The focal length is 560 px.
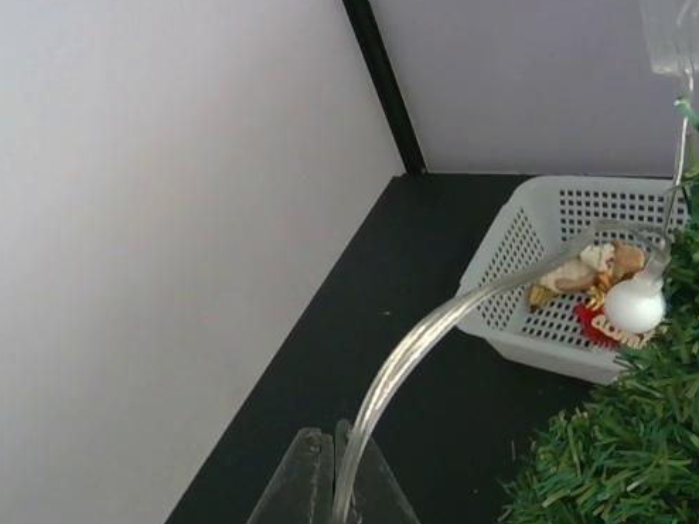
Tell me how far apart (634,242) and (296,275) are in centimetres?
47.0

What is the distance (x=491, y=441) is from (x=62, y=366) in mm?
471

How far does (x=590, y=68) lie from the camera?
0.802 meters

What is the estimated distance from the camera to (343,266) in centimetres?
92.6

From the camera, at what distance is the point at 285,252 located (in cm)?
83.6

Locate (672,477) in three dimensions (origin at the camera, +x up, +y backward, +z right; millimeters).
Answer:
(-86, -222, 129)

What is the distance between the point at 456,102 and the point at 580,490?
793 mm

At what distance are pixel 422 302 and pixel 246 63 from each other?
1.336 ft

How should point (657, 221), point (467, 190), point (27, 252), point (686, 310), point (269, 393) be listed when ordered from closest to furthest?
point (686, 310) → point (27, 252) → point (657, 221) → point (269, 393) → point (467, 190)

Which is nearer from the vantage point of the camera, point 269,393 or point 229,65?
point 229,65

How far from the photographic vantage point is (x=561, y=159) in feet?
3.067

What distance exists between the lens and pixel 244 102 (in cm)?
73.6

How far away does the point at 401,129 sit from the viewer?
102.5 centimetres

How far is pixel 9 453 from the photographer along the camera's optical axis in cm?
53.8

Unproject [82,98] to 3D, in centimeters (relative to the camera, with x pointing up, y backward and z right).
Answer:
(16.7, -55.9, -27.3)

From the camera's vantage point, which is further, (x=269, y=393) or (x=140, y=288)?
(x=269, y=393)

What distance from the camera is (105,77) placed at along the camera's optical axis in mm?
576

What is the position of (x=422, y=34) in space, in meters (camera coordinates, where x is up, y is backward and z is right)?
(0.361, -0.888, 0.116)

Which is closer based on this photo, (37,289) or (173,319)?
(37,289)

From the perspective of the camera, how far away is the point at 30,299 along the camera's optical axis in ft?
1.768

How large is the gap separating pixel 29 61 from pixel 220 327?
0.386m

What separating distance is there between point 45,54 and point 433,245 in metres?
0.581

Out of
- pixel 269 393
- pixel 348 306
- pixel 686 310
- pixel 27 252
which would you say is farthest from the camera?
pixel 348 306
